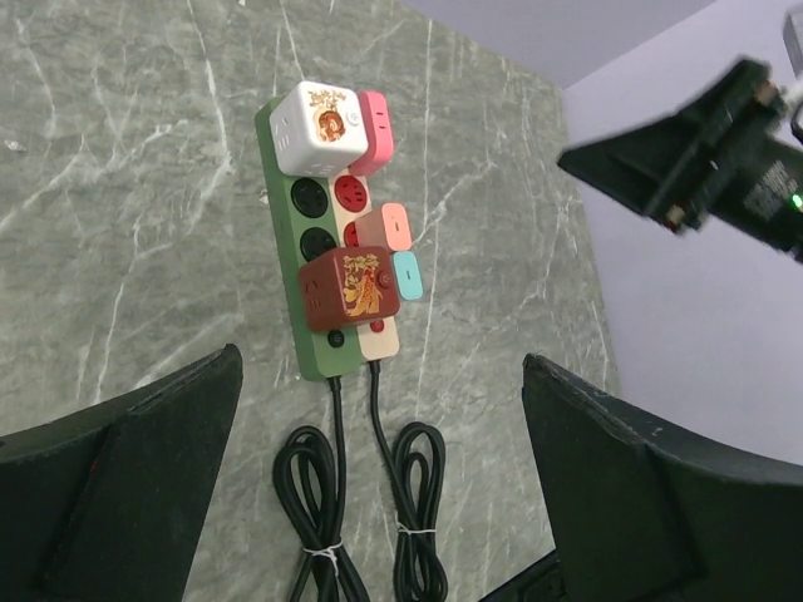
**Question:** whats the distance gripper tips -> the white cube plug
Measure in inches. Write skip for anything that's not in the picture.
**Answer:** Roughly 11.0 in.

**Question:** Give the pixel coordinates of the dark red cube plug. Write skip for anything that's not in the picture.
**Answer:** 348,286

